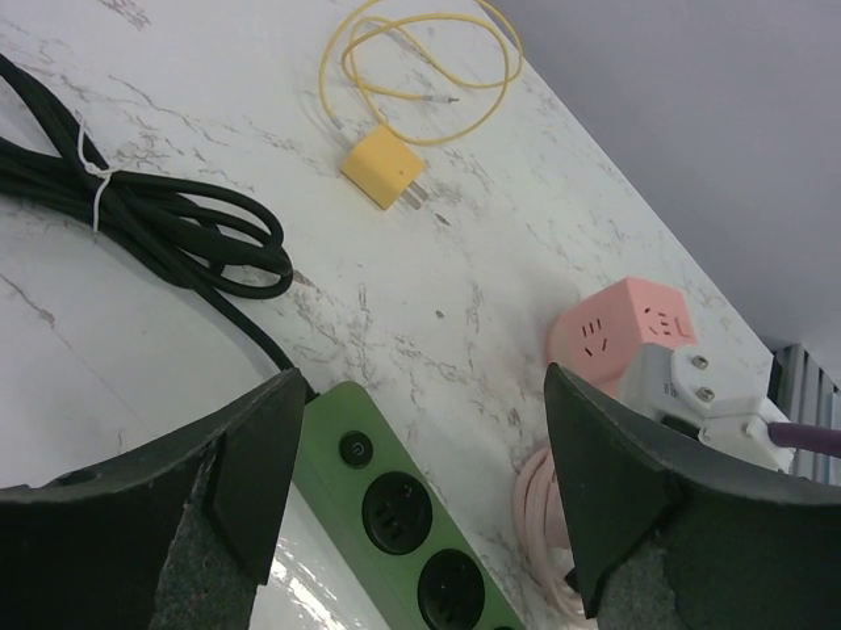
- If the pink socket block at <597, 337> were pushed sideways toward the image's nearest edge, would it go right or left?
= right
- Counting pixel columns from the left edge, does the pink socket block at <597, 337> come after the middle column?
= yes
